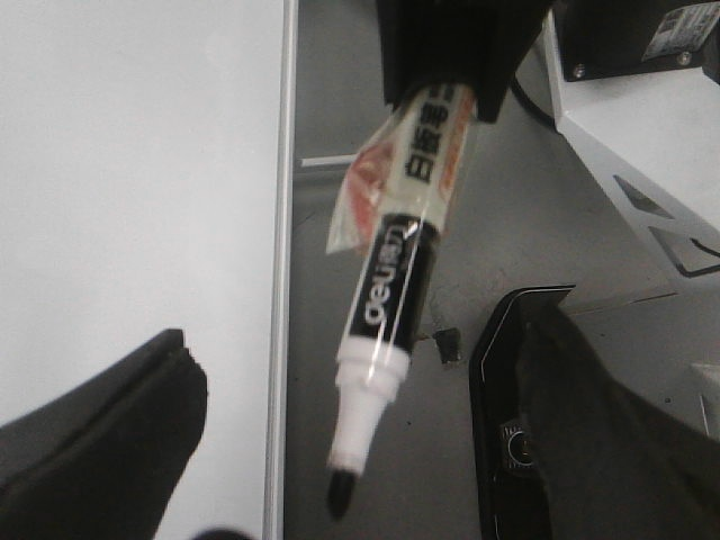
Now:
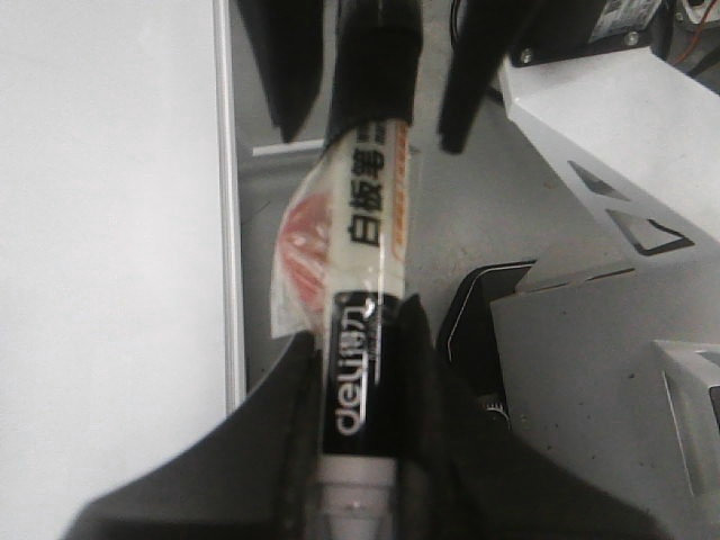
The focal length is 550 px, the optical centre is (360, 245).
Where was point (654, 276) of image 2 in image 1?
[696, 299]
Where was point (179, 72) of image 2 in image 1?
[245, 75]
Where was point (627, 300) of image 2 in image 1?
[667, 323]
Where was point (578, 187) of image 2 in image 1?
[623, 203]
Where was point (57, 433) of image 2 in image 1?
hidden
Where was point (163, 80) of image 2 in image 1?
[231, 81]
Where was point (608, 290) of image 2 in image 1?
[648, 313]
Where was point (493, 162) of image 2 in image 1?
[537, 185]
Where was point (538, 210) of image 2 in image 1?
[581, 236]
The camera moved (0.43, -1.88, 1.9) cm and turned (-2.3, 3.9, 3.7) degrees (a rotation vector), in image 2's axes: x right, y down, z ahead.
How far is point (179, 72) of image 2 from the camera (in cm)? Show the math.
Match in image 1: (245, 75)
Lens distortion: small
Corrected for the turn = (245, 75) rotated by (2.3, -3.9, -3.7) degrees = (192, 57)
Disparity in y = 57 - 72 = -15 px
Pixels from centre = 57 - 245 = -188 px
Depth = (focal length × move down - pixels from centre × move ahead) / disparity = (550 × (-1.88) - (-188) × 1.9) / (-15) = (-1034 - (-357.2)) / (-15) = -676.8 / (-15) = 45.1 cm
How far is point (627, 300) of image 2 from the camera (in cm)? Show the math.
Match in image 1: (667, 323)
Lens distortion: small
Corrected for the turn = (667, 323) rotated by (2.3, -3.9, -3.7) degrees = (622, 280)
Disparity in y = 280 - 300 = -20 px
Pixels from centre = 280 - 245 = 35 px
Depth = (focal length × move down - pixels from centre × move ahead) / disparity = (550 × (-1.88) - 35 × 1.9) / (-20) = (-1034 - 66.5) / (-20) = -1100.5 / (-20) = 55.0 cm
